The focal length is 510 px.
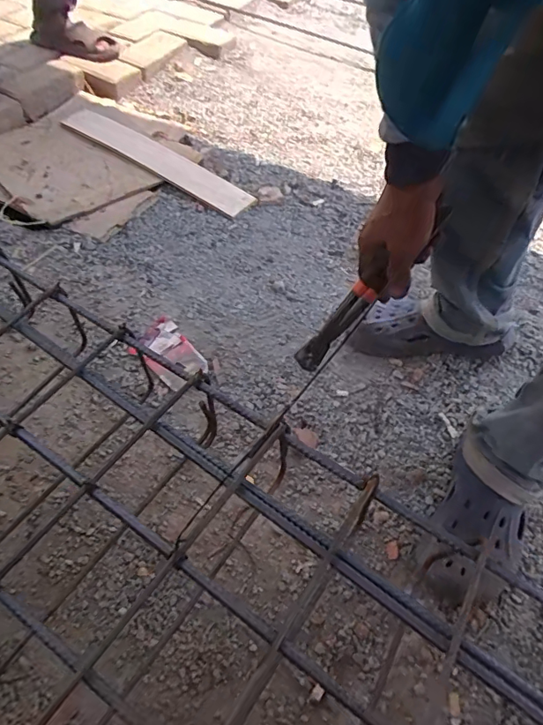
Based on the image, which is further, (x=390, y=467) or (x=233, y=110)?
(x=233, y=110)

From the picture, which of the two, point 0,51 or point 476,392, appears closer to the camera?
point 476,392

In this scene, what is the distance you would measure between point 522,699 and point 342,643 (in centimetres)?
23.9

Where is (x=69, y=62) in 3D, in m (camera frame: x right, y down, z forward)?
(-0.529, -0.785, 1.341)

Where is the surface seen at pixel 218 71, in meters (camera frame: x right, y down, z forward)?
(-0.153, -0.833, 1.470)

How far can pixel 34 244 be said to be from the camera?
3.285 feet

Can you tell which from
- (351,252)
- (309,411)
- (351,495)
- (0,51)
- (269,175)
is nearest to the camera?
(351,495)

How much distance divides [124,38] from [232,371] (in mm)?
1181

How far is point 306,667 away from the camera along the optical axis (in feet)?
1.871

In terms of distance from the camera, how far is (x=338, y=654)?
22.76 inches

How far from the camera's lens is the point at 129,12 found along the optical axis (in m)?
1.616

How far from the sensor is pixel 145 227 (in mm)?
1030

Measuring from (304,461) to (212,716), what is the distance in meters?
0.316

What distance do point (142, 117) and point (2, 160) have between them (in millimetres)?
349

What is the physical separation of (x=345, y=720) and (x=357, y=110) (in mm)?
1311

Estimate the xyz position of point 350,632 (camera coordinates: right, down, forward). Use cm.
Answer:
(9.1, 31.2, 59.2)

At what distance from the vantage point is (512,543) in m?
0.627

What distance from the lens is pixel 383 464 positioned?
73.1 centimetres

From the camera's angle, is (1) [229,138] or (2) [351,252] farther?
(1) [229,138]

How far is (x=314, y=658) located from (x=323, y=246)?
71.6 centimetres

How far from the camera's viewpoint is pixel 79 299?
2.944ft

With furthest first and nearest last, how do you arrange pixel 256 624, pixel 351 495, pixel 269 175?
pixel 269 175, pixel 351 495, pixel 256 624

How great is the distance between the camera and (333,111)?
4.415 ft
